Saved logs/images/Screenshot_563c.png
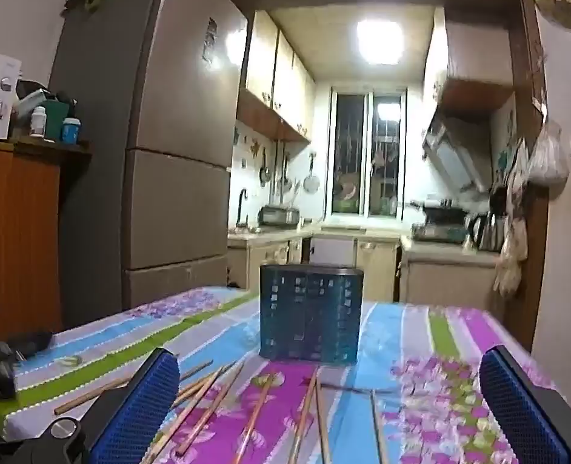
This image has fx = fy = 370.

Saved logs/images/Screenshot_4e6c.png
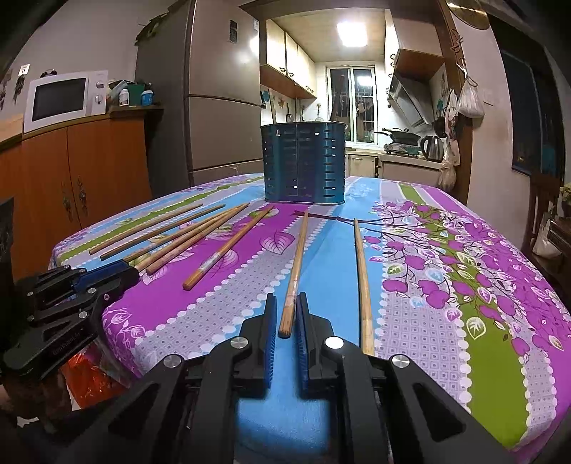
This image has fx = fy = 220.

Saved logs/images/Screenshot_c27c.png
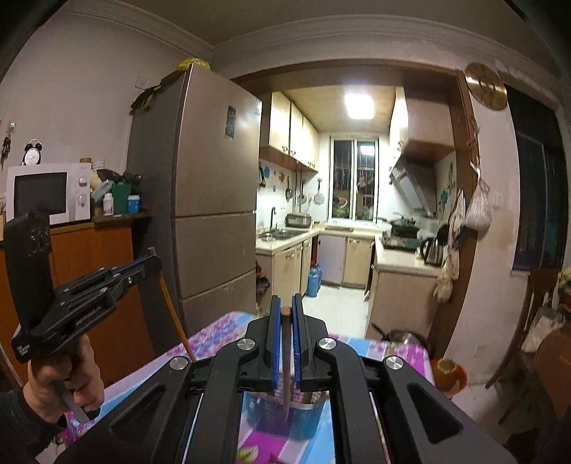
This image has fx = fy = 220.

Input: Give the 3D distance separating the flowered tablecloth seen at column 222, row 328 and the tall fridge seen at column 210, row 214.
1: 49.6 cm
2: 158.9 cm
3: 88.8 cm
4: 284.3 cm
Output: 1
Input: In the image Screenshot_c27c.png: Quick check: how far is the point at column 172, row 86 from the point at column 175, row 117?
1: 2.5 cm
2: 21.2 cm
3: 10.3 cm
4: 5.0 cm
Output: 2
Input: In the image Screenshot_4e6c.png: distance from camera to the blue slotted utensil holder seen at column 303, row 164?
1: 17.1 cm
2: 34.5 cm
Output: 2
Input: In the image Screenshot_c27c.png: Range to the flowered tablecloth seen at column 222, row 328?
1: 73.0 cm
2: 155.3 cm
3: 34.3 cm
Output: 1
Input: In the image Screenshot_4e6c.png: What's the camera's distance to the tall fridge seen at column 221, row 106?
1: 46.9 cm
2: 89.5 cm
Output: 2
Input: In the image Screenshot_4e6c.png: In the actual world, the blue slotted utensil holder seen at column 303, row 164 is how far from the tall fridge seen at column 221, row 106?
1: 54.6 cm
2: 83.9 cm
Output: 2
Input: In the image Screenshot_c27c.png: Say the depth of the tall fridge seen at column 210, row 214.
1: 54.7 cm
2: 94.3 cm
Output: 2
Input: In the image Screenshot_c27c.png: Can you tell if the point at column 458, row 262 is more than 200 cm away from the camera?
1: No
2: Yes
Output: 1
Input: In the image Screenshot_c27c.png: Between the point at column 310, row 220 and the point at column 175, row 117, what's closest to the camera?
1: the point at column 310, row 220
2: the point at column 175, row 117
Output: 2
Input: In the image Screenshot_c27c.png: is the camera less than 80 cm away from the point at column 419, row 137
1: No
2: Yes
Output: 1
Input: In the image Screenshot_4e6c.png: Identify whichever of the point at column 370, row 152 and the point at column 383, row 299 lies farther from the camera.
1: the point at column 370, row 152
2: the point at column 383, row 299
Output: 1
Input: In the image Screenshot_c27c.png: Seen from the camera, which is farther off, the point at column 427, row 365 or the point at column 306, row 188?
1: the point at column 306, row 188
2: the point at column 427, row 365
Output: 1
